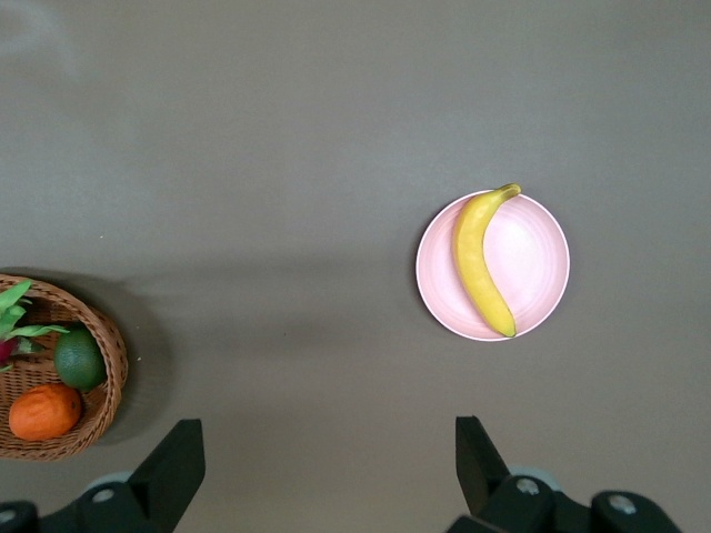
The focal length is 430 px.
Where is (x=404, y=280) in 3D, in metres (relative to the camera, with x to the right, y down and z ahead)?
(0.063, 0.016, 0.583)

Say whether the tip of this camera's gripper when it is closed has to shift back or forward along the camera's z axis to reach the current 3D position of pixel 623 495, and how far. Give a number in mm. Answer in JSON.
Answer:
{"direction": "back", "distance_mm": 68}

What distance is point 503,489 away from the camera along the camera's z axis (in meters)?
0.104

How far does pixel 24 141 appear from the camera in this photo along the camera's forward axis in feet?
1.893

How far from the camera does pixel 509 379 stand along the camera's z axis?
595 millimetres

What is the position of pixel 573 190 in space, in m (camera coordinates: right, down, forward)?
(0.282, -0.102, 0.558)

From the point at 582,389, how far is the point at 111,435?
68.0 centimetres

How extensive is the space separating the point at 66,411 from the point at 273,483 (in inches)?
11.71

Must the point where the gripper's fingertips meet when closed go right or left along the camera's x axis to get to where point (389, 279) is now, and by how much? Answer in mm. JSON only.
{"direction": "right", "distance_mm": 53}

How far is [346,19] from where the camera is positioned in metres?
0.542

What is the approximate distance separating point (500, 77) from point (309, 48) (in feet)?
0.809

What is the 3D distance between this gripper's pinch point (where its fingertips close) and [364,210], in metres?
0.431

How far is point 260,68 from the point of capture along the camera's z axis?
55.3 centimetres

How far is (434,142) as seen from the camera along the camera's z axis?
557 mm

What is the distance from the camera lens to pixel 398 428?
0.610 meters

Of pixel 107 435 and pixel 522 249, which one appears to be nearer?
pixel 522 249

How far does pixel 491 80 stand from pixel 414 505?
0.599 meters

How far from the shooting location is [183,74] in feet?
1.830

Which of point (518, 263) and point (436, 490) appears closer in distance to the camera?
point (518, 263)

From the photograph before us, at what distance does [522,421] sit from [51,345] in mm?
670

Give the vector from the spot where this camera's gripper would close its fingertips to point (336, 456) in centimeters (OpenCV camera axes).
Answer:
(-2.1, 21.3, 45.5)

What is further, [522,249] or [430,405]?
[430,405]

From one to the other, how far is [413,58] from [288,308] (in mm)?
367

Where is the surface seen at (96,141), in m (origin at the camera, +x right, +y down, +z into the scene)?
(-0.353, -0.171, 0.573)

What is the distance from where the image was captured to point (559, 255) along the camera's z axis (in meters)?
0.552
